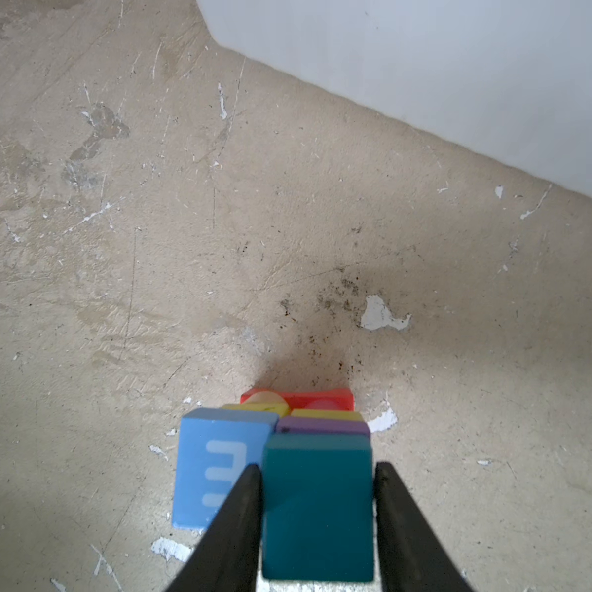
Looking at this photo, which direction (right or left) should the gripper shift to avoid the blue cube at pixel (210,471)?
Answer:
right
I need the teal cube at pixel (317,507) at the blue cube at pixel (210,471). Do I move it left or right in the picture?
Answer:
left
